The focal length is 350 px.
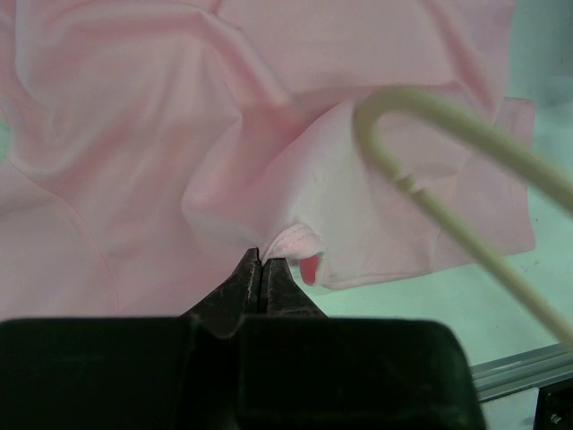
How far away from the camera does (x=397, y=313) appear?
0.339m

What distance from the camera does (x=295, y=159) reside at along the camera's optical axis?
23.8 centimetres

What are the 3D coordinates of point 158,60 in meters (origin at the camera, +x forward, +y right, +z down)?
(0.243, -0.085, -0.110)

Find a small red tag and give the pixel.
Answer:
(309, 268)

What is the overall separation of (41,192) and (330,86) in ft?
0.740

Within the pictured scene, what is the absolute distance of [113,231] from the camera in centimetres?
25.2

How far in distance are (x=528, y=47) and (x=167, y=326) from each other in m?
0.424

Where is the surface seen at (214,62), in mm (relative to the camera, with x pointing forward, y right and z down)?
(253, -47, -113)

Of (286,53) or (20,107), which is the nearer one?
(20,107)

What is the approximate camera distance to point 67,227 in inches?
9.58

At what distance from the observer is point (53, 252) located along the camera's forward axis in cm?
24.3

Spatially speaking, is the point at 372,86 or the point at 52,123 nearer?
the point at 52,123

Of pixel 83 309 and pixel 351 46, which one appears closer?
pixel 83 309

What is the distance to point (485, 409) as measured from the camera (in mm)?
394

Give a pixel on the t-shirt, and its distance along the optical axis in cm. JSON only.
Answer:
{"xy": [179, 135], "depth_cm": 25.4}

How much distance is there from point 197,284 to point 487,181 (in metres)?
0.284

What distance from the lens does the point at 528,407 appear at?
0.415 m

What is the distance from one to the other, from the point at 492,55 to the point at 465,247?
0.593 feet

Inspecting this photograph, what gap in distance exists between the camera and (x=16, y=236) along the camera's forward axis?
23.5 cm
